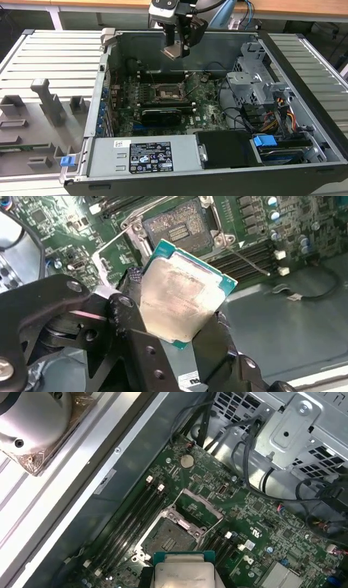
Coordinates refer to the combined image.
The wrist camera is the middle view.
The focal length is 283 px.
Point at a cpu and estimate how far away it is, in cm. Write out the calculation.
Location: (185, 295)
Endpoints: (141, 276), (210, 316)
Size in the image = sqrt((210 - 141)^2 + (316 - 276)^2) = 80 px
Real size ≈ 4.2 cm
Depth = focal length * real size / size in the image = 283 * 4.2 / 80 = 14.9 cm
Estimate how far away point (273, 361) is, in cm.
23.3
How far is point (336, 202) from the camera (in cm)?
26.7
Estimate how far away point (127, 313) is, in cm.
10.6
